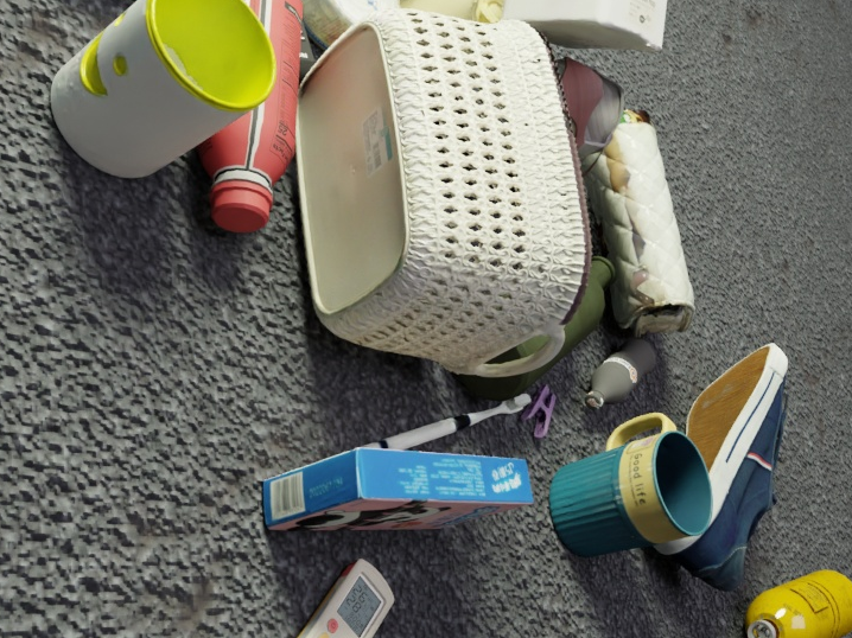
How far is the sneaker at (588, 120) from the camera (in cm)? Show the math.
Edge pixels: (557, 60), (586, 168)
Real span across the view ≈ 9.6 cm
Span in the image = √((586 - 557)² + (168 - 60)²) = 112 px
Focal length ≈ 1090 px
Distance = focal length × real span / span in the image = 1090 × 9.6 / 112 = 93.4 cm
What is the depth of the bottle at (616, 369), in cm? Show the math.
Edge pixels: (588, 405), (651, 342)
Real span across the view ≈ 8.0 cm
Span in the image = √((651 - 588)² + (405 - 342)²) = 89 px
Distance = focal length × real span / span in the image = 1090 × 8.0 / 89 = 98.0 cm
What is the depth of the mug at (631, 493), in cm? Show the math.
Edge pixels: (550, 486), (710, 486)
Real span across the view ≈ 13.0 cm
Span in the image = 710 - 550 = 160 px
Distance = focal length × real span / span in the image = 1090 × 13.0 / 160 = 88.6 cm
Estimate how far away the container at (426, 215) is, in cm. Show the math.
Edge pixels: (447, 15), (449, 372)
Real span across the view ≈ 24.3 cm
Span in the image = √((449 - 447)² + (372 - 15)²) = 357 px
Distance = focal length × real span / span in the image = 1090 × 24.3 / 357 = 74.2 cm
